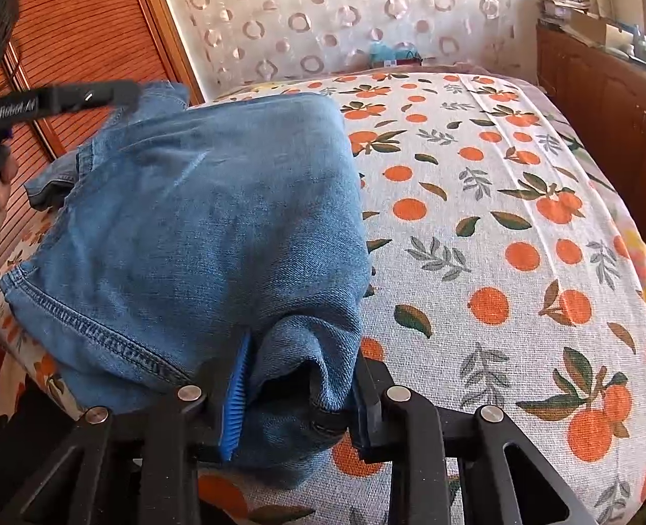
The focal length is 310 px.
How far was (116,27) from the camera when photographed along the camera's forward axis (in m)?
0.724

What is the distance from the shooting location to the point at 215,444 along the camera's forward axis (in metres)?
0.059

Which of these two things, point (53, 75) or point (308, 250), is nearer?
point (308, 250)

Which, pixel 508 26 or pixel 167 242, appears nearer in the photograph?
pixel 167 242

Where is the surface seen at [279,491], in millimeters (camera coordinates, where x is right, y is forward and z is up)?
(-13, 87, -78)

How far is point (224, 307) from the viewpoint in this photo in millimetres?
116

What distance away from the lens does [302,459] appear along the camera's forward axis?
83 mm

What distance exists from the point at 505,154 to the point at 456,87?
0.149 metres

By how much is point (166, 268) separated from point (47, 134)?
85.3 centimetres

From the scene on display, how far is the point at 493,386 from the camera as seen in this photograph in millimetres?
99

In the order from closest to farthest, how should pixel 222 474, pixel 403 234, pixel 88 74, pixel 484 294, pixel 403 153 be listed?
pixel 222 474
pixel 484 294
pixel 403 234
pixel 403 153
pixel 88 74

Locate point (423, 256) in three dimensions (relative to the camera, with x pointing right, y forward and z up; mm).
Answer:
(47, 145, 3)

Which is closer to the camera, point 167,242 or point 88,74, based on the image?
point 167,242

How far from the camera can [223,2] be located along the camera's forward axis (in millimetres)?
1433

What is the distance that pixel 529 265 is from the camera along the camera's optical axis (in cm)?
13.0

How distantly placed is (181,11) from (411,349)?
2351mm

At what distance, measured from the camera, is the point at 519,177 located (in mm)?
172

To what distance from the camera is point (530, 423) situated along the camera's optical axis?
3.35 inches

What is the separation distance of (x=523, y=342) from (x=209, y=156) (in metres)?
0.191

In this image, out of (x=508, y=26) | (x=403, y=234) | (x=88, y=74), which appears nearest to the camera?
(x=403, y=234)

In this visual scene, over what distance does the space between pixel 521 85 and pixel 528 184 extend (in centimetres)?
132.6

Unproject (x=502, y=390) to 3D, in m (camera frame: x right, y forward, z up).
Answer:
(0.067, 0.097, -0.047)

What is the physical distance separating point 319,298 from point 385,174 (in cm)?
12.6
